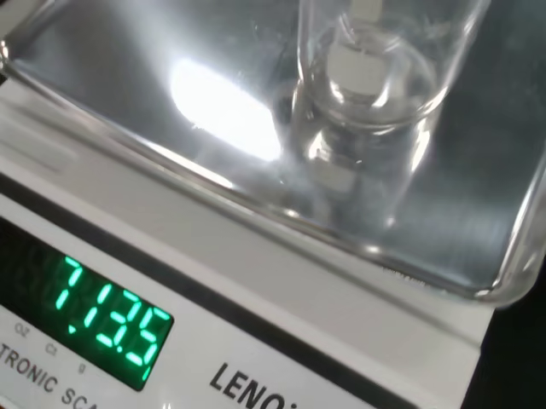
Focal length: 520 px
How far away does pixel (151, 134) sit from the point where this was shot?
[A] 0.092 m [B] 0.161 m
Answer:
[B] 0.161 m
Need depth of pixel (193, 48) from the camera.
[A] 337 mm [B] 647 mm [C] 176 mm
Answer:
[C] 176 mm
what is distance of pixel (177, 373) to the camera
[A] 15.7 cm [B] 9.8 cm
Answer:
[A] 15.7 cm
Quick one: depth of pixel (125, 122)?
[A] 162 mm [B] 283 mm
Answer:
[A] 162 mm
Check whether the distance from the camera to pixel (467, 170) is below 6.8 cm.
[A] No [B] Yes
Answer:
[A] No
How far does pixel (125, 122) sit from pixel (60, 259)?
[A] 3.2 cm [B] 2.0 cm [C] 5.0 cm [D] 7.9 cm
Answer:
[C] 5.0 cm
